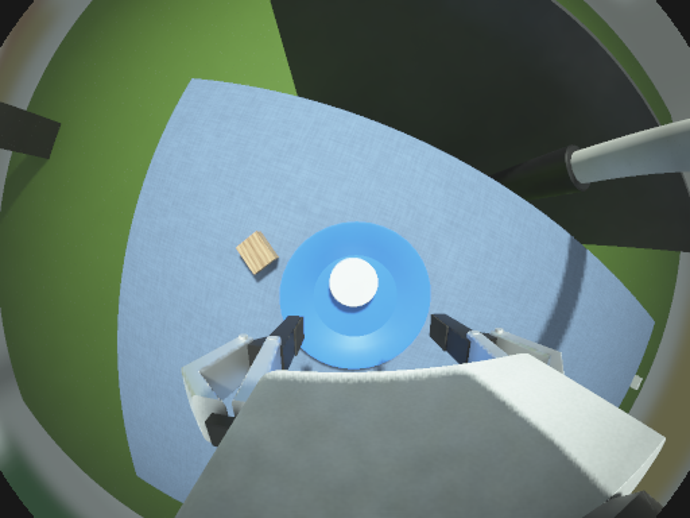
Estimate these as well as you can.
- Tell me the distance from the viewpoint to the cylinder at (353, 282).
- 11.7 in
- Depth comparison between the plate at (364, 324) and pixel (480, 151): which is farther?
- pixel (480, 151)
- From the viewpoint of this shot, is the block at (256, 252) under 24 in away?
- yes
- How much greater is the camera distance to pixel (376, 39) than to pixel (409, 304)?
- 3.5 in
